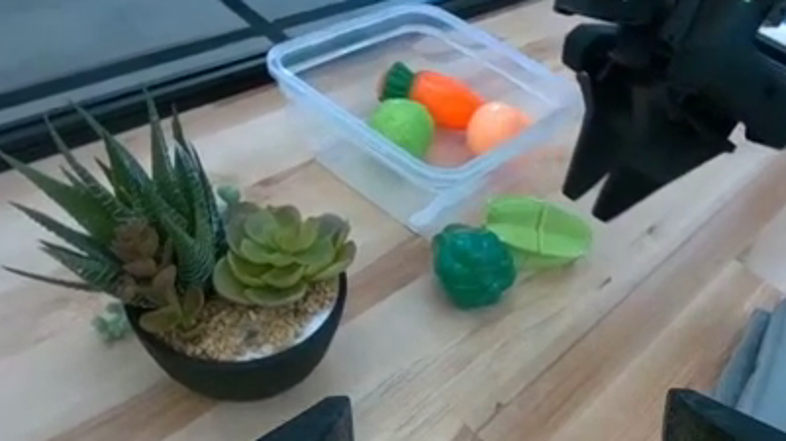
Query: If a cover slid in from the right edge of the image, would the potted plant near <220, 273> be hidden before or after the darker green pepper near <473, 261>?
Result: After
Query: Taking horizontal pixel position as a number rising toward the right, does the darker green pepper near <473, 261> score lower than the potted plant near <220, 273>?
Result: No
